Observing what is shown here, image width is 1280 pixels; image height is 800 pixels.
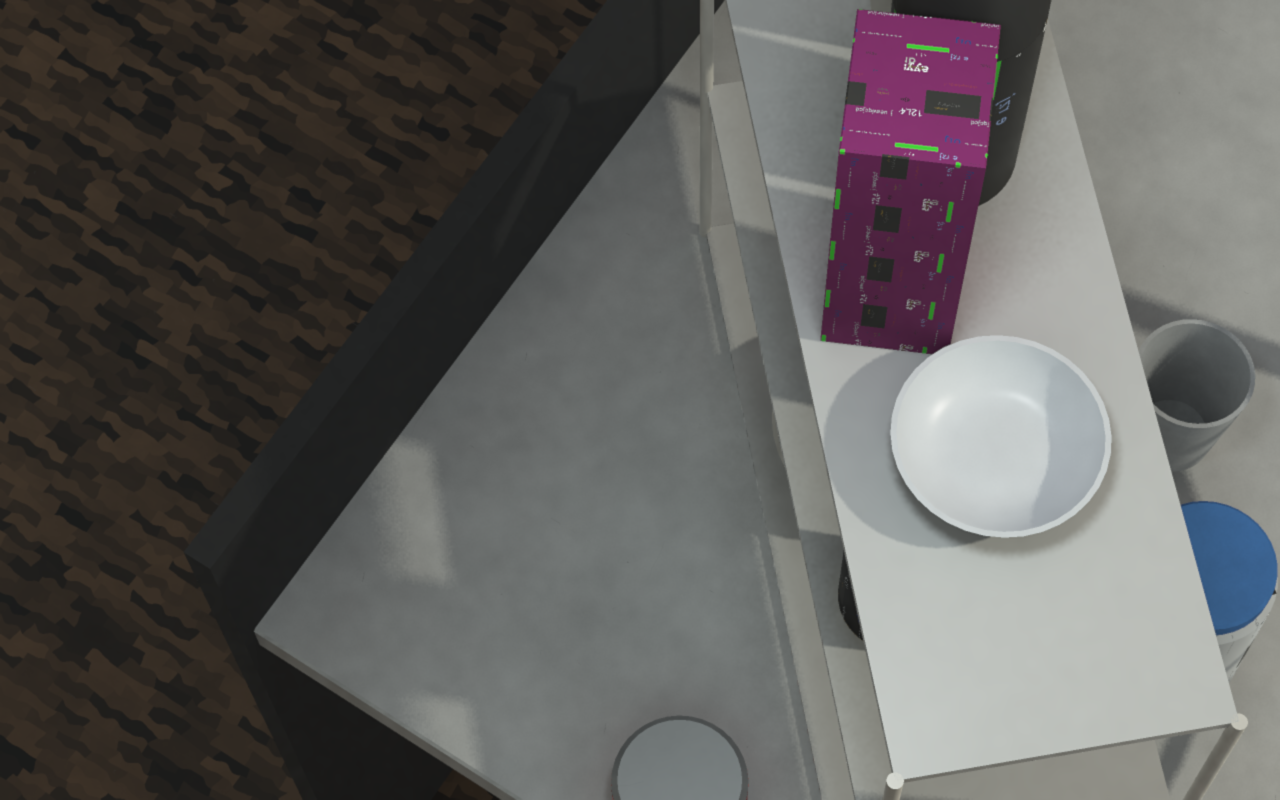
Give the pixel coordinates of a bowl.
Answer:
(1001, 436)

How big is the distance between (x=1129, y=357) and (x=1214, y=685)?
0.590 ft

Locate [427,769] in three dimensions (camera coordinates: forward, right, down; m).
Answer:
(2.345, -0.183, 0.319)

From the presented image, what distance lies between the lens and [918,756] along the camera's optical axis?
4.329 feet

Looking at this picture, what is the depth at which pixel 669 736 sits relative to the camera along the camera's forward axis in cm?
168.8

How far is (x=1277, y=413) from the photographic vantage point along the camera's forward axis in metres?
1.808

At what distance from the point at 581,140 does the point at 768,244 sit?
0.755 feet

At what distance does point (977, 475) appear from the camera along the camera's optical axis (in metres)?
1.375

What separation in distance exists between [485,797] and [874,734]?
947 mm

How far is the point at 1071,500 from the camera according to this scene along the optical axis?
135.4cm

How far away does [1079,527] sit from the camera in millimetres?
1366

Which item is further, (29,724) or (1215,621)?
(29,724)

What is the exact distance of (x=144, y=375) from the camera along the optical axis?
2.589m

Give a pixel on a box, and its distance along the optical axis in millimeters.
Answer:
(908, 179), 1242 millimeters

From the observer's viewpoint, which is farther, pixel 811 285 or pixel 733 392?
pixel 733 392

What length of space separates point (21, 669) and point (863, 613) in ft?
4.314

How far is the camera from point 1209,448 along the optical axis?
176.2cm

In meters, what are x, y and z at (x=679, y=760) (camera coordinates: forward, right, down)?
(1.682, 0.024, 0.223)

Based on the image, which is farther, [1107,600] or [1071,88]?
[1071,88]
